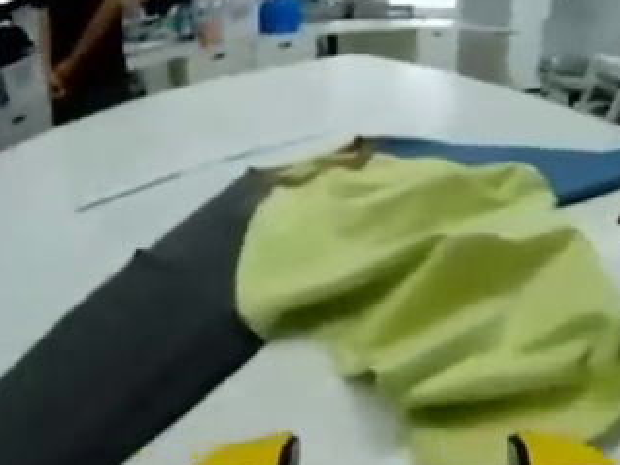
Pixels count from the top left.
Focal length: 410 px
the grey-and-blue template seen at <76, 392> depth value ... 185 mm.
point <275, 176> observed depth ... 379 mm.
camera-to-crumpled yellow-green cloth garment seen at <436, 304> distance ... 184 mm.
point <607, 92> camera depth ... 1898 mm.
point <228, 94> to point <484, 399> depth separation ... 634 mm.
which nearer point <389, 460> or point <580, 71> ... Point <389, 460>.
